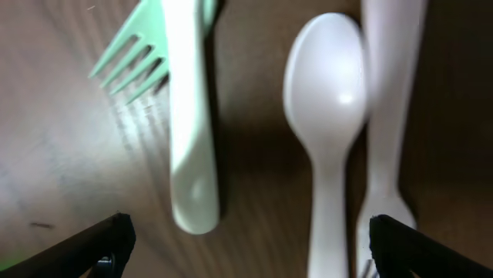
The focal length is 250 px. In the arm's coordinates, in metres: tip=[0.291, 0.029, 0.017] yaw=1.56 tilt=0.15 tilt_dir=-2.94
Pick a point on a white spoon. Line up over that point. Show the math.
White spoon: pixel (324, 84)
Spot straight below the gripper: (248, 189)
Error right in the picture ≈ 0.030 m
Error up in the picture ≈ 0.052 m
Picture right, in the arm's axes = (cos(yaw), sin(yaw)) = (cos(1.56), sin(1.56)) = (0.011, 1.000)
Picture up, in the arm's axes = (-sin(yaw), cos(yaw)) = (-1.000, 0.011)
Move = error right * picture right + error up * picture up = 0.030 * (0.011, 1.000) + 0.052 * (-1.000, 0.011) = (-0.052, 0.031) m
New position = tip + move = (0.291, 0.029) + (-0.052, 0.031) = (0.239, 0.060) m
Length of the move = sqrt((-0.052)^2 + 0.031^2) = 0.061 m
Lined up before the move (within 0.02 m)? 0.061 >= 0.02, so no
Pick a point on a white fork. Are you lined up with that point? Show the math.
White fork: pixel (393, 16)
Spot straight below the gripper: (248, 189)
Error right in the picture ≈ 0.055 m
Error up in the picture ≈ 0.078 m
Picture right, in the arm's axes = (cos(yaw), sin(yaw)) = (cos(1.56), sin(1.56)) = (0.011, 1.000)
Picture up, in the arm's axes = (-sin(yaw), cos(yaw)) = (-1.000, 0.011)
Move = error right * picture right + error up * picture up = 0.055 * (0.011, 1.000) + 0.078 * (-1.000, 0.011) = (-0.077, 0.056) m
New position = tip + move = (0.291, 0.029) + (-0.077, 0.056) = (0.214, 0.085) m
Length of the move = sqrt((-0.077)^2 + 0.056^2) = 0.095 m
Lined up (within 0.02 m)? 0.095 >= 0.02, so no
